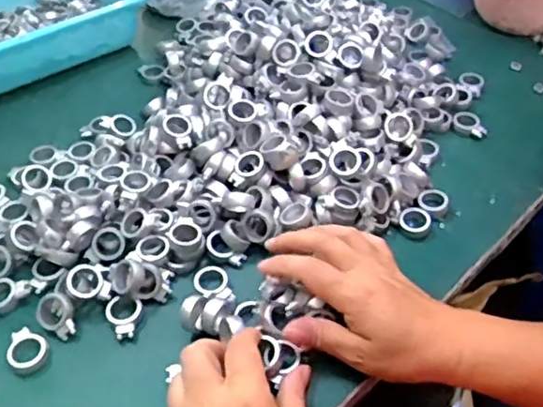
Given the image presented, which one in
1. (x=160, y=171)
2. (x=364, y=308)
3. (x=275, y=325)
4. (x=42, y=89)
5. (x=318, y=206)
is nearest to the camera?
(x=364, y=308)

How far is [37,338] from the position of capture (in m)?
0.438

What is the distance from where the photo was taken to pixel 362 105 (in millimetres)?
534

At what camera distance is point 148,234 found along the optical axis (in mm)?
479

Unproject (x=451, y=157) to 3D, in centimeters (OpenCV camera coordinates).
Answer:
(16.4, -4.3, 55.5)

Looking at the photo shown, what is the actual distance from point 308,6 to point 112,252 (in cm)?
31.4

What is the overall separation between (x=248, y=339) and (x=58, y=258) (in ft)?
0.569

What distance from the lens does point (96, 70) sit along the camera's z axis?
2.183 feet

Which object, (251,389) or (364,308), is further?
(364,308)

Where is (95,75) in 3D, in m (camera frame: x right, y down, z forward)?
(-0.193, -0.140, 0.662)

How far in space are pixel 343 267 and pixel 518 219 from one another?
7.05 inches

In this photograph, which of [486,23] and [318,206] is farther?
[486,23]

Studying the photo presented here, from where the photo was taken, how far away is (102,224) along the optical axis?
49.0 cm

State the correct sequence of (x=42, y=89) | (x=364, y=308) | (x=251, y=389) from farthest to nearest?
(x=42, y=89) → (x=364, y=308) → (x=251, y=389)

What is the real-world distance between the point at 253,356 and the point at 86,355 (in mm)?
132

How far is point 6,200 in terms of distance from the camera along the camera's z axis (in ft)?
1.723

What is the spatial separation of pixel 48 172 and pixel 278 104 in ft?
0.697

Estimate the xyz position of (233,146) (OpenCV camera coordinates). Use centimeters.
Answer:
(-3.3, -4.9, 52.9)

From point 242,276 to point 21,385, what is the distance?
170 millimetres

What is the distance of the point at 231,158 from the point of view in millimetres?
509

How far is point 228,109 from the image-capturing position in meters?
0.528

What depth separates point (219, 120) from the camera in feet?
1.723

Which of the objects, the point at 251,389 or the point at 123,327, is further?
the point at 123,327
